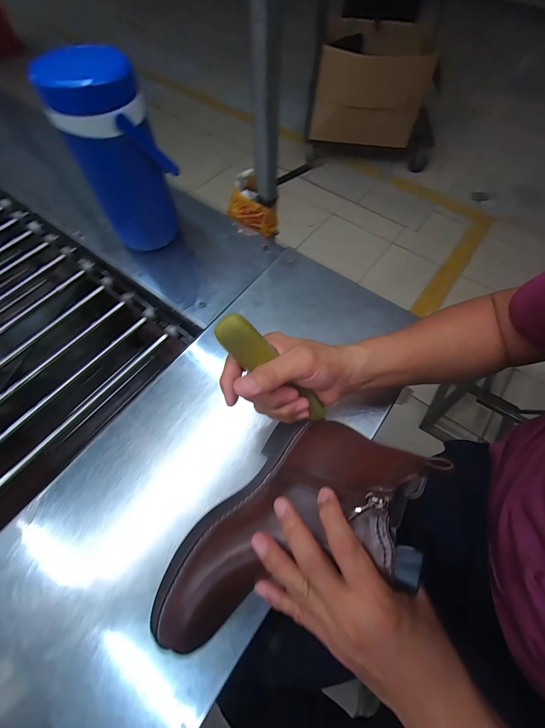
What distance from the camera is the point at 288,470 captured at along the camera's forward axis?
0.942 ft

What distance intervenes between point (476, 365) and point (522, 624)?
10.02 inches

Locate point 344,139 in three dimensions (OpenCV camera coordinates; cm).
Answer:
(42.7, -132.4, 173.6)

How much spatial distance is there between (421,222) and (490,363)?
1.703 meters

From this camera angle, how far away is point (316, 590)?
0.211 meters

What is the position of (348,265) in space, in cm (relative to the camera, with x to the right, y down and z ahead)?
(44.4, -57.0, 168.3)

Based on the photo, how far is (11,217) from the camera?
63.3 centimetres

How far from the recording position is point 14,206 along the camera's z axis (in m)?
0.644

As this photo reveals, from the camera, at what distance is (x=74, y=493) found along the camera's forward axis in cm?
36.0

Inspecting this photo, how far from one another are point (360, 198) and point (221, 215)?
5.093 ft

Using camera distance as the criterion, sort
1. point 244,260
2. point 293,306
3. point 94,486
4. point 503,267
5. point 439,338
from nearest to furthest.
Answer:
1. point 439,338
2. point 94,486
3. point 293,306
4. point 244,260
5. point 503,267

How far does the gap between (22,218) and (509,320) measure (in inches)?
35.06

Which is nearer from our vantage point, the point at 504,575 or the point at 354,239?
the point at 504,575

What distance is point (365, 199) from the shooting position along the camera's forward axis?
5.900 feet

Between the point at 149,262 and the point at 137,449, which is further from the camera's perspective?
the point at 149,262

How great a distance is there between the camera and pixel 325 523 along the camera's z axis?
0.725 feet

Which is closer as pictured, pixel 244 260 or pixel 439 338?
pixel 439 338

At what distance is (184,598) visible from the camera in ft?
0.771

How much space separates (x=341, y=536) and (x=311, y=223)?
1741 mm

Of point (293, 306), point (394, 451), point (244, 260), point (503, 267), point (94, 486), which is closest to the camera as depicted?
point (394, 451)

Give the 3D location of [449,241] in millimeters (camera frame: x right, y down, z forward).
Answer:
(994, -688, 1633)

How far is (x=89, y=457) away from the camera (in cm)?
37.5

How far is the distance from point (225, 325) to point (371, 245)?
163.4 cm
